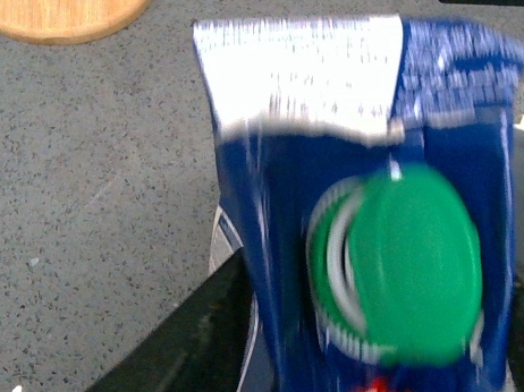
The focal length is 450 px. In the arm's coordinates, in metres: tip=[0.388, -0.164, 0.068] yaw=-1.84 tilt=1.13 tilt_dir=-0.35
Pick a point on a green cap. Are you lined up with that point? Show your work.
Green cap: at (400, 263)
Going straight down, the gripper lands at: (372, 266)
Offset right in the image ≈ -0.004 m
Offset up in the image ≈ -0.012 m
Image right, in the arm's axes = (cos(yaw), sin(yaw)) = (cos(-1.84), sin(-1.84)) = (-0.266, -0.964)
Image up, in the arm's axes = (-sin(yaw), cos(yaw)) = (0.964, -0.266)
Move = offset right · image right + offset up · image up = -0.004 · (-0.266, -0.964) + (-0.012) · (0.964, -0.266) = (-0.011, 0.007) m
New position = tip + move = (0.388, -0.164) + (-0.011, 0.007) = (0.377, -0.157) m
Distance to move = √((-0.011)² + 0.007²) = 0.013 m
Lined up (within 0.02 m)? 0.013 < 0.02, so yes
